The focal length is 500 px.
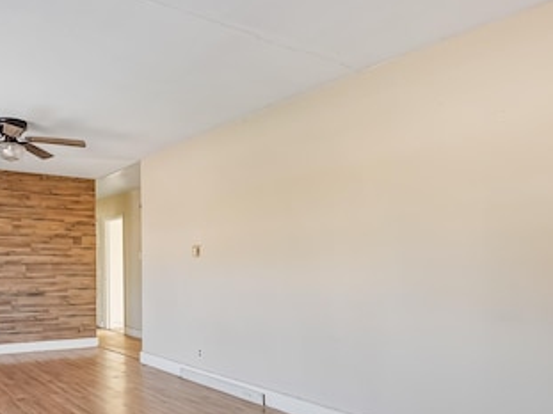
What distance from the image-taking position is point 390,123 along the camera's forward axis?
3733mm

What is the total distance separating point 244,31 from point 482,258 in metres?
1.99

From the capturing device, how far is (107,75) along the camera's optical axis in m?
3.68

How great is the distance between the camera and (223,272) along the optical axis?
507cm

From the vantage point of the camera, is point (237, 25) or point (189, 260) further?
point (189, 260)

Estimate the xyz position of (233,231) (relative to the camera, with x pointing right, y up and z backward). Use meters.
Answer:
(-0.46, -0.27, -4.99)

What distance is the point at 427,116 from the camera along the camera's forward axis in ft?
11.6

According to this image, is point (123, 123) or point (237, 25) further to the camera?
point (123, 123)

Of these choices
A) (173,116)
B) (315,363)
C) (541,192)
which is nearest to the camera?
(541,192)

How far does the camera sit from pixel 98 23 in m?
2.92

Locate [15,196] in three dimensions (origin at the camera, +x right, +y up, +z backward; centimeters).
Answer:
(-389, 16, -695)

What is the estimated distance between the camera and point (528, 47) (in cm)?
311

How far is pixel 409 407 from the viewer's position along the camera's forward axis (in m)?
3.39

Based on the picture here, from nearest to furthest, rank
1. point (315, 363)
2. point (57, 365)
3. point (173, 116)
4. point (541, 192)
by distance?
point (541, 192)
point (315, 363)
point (173, 116)
point (57, 365)

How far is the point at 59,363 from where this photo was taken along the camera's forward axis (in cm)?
601

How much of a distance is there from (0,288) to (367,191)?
5626 mm

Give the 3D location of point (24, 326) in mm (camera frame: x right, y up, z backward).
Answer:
(-3792, -1781, -6852)

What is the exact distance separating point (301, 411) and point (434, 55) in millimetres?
2828

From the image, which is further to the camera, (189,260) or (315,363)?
(189,260)

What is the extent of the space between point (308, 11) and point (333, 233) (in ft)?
5.54

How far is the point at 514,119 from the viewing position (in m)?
3.12

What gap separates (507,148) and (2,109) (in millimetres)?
3956

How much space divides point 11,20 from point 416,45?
2.51m
